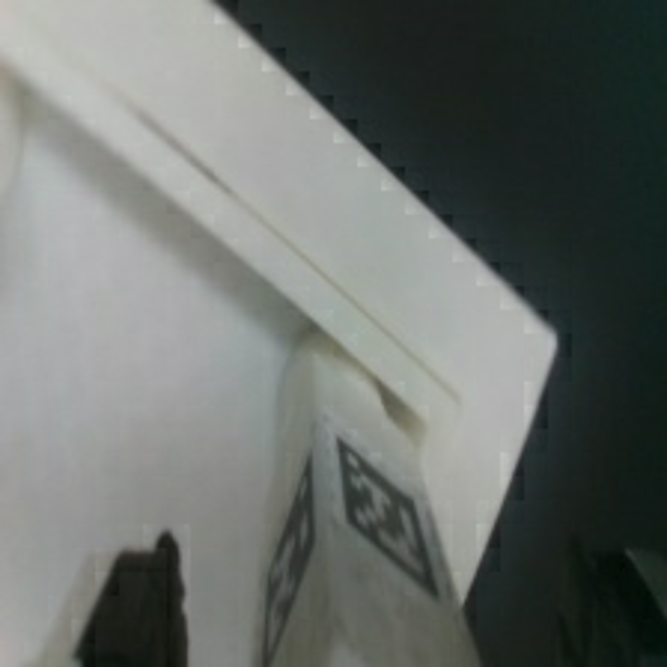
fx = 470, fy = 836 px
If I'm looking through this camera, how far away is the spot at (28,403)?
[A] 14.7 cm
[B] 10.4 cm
A
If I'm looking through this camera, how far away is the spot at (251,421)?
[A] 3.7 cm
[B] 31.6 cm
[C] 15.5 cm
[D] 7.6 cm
C
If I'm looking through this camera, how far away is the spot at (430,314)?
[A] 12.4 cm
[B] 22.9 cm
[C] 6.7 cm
A
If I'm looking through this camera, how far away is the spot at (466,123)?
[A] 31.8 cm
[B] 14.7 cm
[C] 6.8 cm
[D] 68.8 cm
B
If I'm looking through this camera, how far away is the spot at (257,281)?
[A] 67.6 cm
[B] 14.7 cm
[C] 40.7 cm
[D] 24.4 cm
B
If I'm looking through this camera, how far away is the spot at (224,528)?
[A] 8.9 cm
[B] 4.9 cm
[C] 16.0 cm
C
